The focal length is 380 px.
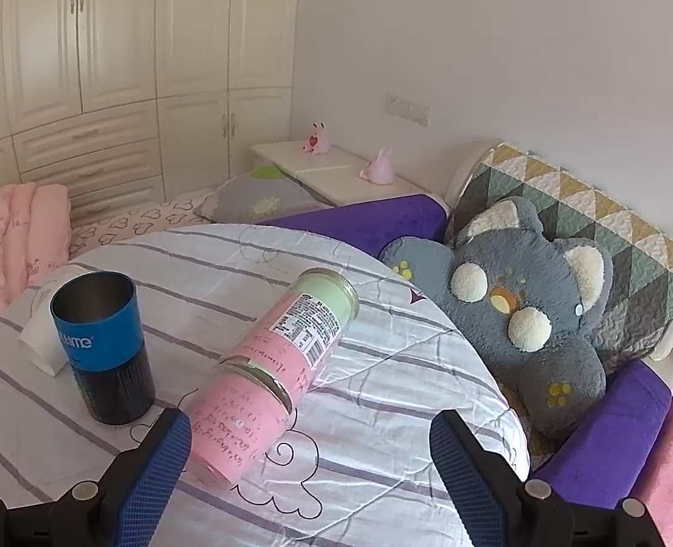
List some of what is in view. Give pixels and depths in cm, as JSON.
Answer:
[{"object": "quilted headboard", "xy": [590, 229], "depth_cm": 73.8}]

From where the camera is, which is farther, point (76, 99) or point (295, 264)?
point (76, 99)

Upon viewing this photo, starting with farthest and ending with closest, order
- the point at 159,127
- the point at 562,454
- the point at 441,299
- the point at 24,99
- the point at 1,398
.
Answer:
the point at 159,127 > the point at 24,99 > the point at 441,299 > the point at 562,454 > the point at 1,398

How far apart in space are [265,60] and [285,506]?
2.152 m

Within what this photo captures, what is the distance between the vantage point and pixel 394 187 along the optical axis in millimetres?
1410

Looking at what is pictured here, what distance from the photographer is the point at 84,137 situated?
149.9 cm

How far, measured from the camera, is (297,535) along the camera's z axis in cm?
19.7

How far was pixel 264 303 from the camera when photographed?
15.47 inches

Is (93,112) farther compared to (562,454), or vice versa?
(93,112)

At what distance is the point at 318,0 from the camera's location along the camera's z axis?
1592 mm

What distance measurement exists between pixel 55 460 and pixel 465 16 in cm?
148.6

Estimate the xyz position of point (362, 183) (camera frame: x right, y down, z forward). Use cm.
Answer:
(10.0, -34.4, 140.9)

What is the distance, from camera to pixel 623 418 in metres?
0.462

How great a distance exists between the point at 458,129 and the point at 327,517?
4.220ft

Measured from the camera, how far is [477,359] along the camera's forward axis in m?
0.365

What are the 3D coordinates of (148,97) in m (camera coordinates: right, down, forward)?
(-0.930, -0.934, 1.600)

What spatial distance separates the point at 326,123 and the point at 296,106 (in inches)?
12.45

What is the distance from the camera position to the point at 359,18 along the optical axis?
4.661 ft
